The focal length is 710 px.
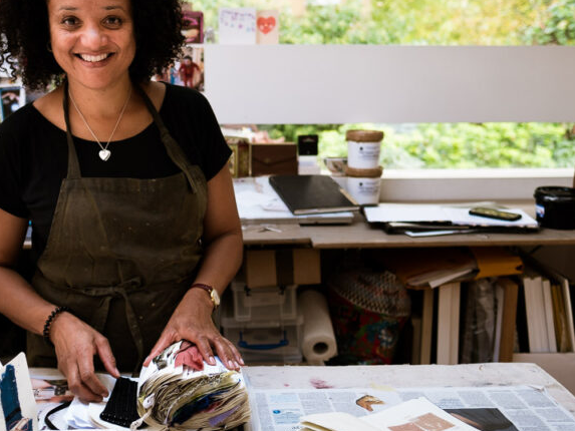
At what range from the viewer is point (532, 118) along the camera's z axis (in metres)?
3.32

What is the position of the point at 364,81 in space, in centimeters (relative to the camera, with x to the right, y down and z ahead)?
(34, -59, 317)

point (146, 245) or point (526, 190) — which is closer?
point (146, 245)

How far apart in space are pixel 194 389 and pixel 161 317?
1.57ft

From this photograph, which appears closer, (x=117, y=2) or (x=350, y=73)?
(x=117, y=2)

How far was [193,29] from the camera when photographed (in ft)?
9.85

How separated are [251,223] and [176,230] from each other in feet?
3.04

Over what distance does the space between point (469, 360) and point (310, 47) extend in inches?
56.8

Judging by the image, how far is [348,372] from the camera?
1.56 m

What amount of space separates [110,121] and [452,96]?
200 centimetres

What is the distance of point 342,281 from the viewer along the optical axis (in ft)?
9.50

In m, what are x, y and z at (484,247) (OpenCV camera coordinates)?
(0.74, 0.12, 2.79)

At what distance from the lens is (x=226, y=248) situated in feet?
5.77

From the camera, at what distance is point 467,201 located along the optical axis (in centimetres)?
333

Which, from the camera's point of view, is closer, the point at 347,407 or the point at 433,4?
the point at 347,407

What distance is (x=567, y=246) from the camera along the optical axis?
349 centimetres

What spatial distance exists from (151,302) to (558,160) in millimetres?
3829

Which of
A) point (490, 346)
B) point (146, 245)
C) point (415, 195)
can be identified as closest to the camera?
point (146, 245)

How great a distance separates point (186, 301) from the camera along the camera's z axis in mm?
1579

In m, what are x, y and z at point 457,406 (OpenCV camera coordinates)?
(0.33, 0.37, 1.43)

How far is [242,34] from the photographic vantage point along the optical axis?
3.08 m

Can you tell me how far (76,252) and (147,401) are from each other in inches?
20.1

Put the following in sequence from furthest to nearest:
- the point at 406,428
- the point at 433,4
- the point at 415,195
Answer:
the point at 433,4 > the point at 415,195 > the point at 406,428
